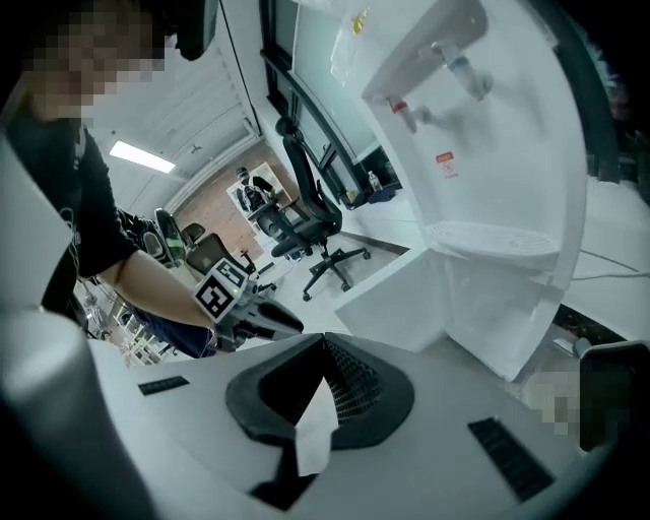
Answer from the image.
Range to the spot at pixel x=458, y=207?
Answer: 8.4 in
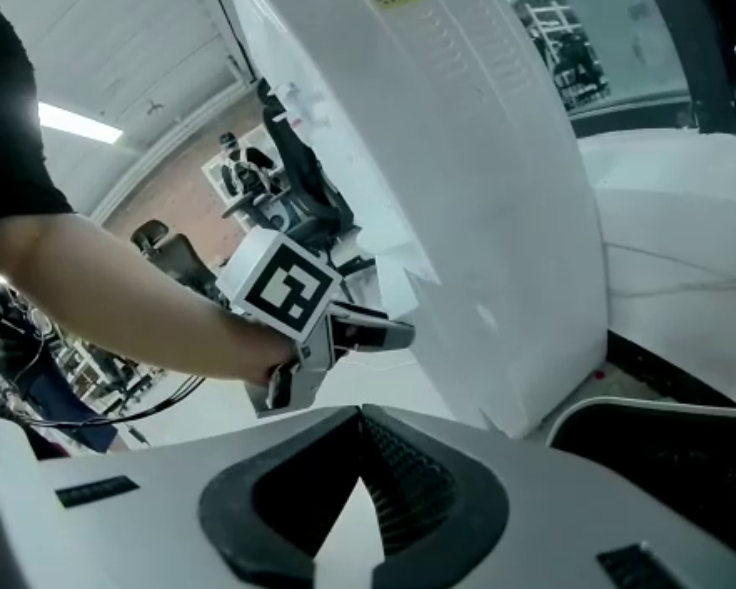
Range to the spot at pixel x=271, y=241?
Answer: 6.9 in
